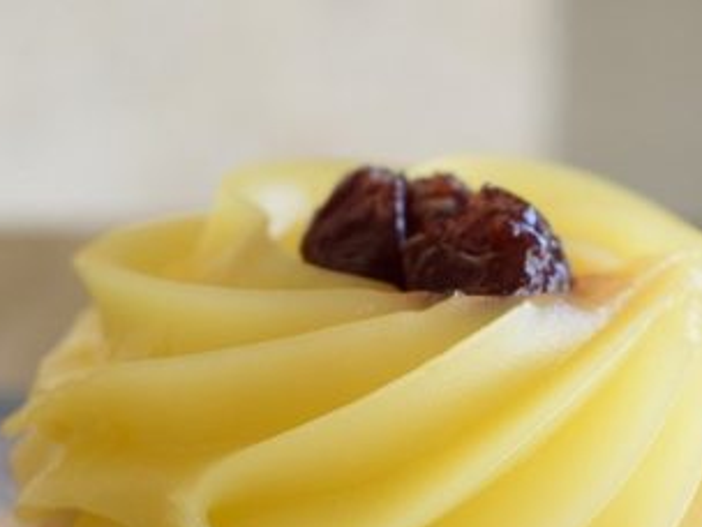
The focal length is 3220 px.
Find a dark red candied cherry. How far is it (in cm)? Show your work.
Pixel: (488, 250)
Edges: (405, 253), (562, 248)
Size in pixels = √((562 - 405)² + (253 - 248)²) = 157 px
Real size ≈ 1.3 cm
Depth = focal length × real size / size in pixels = 3220 × 1.3 / 157 = 26.7 cm
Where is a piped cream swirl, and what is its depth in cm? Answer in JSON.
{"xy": [402, 435], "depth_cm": 25.9}
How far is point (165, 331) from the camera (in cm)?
27.3
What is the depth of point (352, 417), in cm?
25.8
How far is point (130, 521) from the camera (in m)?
0.267
